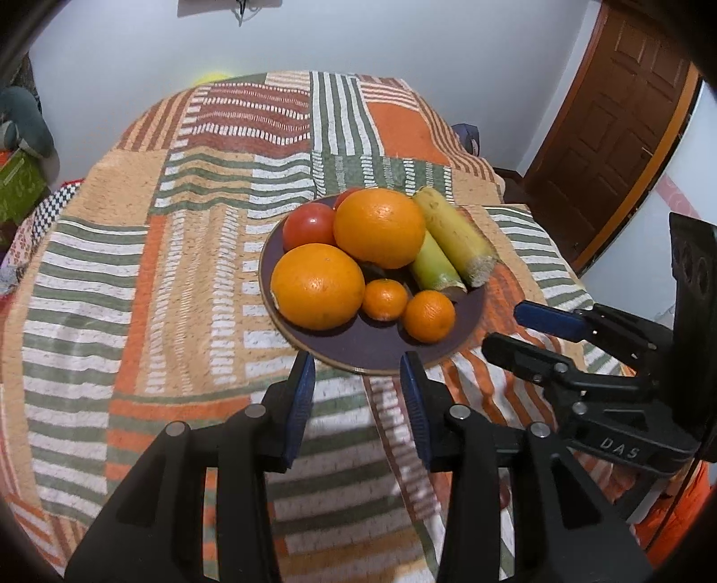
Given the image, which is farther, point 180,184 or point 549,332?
point 180,184

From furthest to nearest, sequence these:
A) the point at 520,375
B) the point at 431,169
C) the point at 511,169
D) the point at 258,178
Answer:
the point at 511,169
the point at 431,169
the point at 258,178
the point at 520,375

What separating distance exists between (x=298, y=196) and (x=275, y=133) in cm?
13.6

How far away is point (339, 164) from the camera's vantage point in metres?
0.35

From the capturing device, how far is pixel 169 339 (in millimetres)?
172

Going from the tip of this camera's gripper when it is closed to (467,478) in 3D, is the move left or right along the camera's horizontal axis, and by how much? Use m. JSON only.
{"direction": "right", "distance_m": 0.025}

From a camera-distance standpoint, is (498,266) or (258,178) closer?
(498,266)

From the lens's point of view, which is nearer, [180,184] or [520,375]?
[520,375]

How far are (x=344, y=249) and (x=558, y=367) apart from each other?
151 millimetres

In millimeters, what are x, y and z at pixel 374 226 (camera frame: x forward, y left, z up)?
(175, -10, 41)

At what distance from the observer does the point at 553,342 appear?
0.674 feet

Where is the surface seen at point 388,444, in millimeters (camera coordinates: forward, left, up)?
(153, -18, -97)

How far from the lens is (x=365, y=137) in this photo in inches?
14.56

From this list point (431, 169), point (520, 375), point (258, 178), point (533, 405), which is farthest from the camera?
point (431, 169)

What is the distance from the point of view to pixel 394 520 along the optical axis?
0.392 ft

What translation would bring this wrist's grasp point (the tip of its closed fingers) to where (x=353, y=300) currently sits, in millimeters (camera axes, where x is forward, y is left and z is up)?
(52, 3, 28)

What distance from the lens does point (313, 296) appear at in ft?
0.55

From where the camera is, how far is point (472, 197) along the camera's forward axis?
41.0 centimetres

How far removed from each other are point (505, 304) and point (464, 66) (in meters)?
1.49

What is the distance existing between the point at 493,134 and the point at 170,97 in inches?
72.98

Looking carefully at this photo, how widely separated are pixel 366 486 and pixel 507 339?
0.12 meters

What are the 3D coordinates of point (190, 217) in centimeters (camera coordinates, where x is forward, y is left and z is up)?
(23.7, 17.3, 7.4)

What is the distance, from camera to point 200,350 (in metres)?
0.16

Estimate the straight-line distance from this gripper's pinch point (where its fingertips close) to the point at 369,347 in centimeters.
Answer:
6.0

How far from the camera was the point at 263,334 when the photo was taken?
186 mm

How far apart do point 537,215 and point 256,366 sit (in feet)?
7.31

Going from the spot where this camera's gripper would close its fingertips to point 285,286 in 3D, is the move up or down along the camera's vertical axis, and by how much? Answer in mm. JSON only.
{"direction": "up", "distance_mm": 37}
